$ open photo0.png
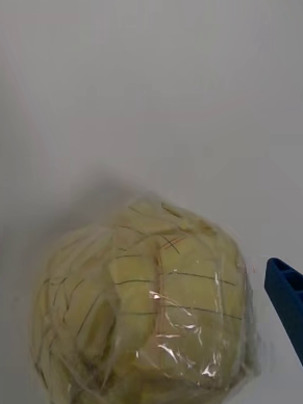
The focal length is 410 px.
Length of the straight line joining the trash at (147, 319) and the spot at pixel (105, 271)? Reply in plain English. It's about 1.5 cm.
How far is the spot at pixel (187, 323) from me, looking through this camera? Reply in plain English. 9.9 cm, roughly.
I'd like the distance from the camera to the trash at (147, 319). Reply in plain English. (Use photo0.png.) It's roughly 9.6 cm from the lens.
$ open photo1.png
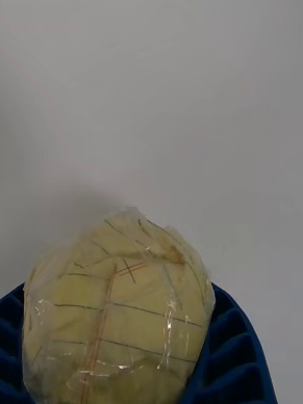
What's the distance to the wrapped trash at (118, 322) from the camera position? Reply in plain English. The wrapped trash at (118, 322) sits about 9.3 cm away.
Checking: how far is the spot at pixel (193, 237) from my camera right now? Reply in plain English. 16.5 cm from the camera.
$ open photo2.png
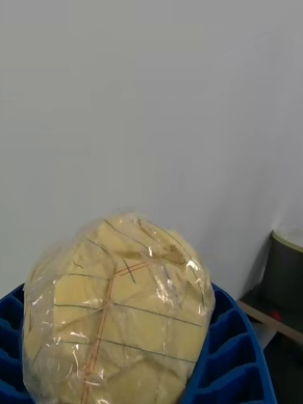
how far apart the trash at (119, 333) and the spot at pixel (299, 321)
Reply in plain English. approx 146.6 cm
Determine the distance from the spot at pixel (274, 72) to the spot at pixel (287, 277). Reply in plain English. About 79.2 cm apart.
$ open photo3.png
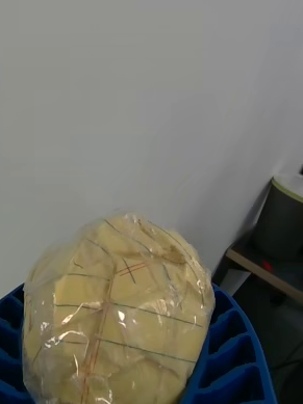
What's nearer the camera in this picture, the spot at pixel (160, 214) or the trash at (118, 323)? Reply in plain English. The trash at (118, 323), by the look of it.
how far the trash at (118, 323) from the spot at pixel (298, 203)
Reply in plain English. I'd say 131.7 cm.
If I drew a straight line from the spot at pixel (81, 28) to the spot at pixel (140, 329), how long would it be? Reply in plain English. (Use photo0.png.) ~12.5 cm
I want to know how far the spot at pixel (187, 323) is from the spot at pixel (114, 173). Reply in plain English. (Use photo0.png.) My estimate is 7.5 cm.
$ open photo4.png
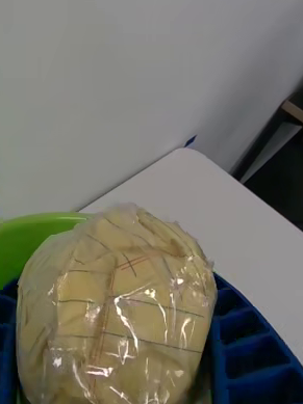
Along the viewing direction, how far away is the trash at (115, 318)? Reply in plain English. It's 9.7 cm away.
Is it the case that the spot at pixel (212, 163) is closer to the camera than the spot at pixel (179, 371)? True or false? false
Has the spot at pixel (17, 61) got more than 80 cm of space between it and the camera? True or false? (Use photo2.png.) false
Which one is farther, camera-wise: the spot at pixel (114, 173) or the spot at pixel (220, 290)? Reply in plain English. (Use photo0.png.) Farther: the spot at pixel (114, 173)
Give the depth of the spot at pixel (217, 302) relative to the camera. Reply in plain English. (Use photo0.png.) 10.3 cm, roughly.
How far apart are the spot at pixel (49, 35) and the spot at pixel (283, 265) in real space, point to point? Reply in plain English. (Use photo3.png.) I'd say 124.9 cm.
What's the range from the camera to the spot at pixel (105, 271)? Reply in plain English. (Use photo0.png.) The depth is 10.1 cm.
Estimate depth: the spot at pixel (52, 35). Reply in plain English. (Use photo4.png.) Roughly 25.7 cm from the viewpoint.
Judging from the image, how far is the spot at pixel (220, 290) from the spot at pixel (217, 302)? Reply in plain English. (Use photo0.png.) ~0.3 cm
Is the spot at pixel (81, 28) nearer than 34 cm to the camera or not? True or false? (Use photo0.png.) true
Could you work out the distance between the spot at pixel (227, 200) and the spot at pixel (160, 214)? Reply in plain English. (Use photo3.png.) Approximately 37.8 cm.
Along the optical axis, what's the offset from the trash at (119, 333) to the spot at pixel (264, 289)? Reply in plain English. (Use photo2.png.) Around 145.7 cm, I think.
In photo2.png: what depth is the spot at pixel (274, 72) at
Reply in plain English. About 95.8 cm.
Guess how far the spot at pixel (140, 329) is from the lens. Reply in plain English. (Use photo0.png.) The depth is 9.5 cm.
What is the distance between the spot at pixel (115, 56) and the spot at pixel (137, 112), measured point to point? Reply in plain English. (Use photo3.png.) roughly 9.1 cm
